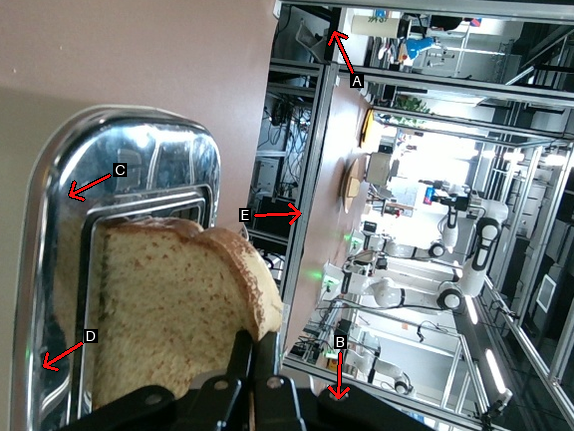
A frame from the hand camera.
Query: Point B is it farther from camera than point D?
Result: no
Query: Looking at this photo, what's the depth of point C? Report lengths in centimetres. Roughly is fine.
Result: 15 centimetres
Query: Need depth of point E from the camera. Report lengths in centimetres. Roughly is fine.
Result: 146 centimetres
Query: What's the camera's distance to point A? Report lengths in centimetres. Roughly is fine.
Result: 134 centimetres
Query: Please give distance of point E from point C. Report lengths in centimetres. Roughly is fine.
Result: 131 centimetres
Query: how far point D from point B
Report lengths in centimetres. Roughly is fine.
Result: 13 centimetres
